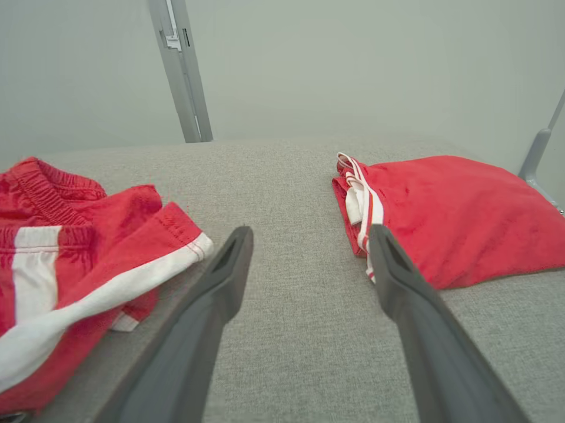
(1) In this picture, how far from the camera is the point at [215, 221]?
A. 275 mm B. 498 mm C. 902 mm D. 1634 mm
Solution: A
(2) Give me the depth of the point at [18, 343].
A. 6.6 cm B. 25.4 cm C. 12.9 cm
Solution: C
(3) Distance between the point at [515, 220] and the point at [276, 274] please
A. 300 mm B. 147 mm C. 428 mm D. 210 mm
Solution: D
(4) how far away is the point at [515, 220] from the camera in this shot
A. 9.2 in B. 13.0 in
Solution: A
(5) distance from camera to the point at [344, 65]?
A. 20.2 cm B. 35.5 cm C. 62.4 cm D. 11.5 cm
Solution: C
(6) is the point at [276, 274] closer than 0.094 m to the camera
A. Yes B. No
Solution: B
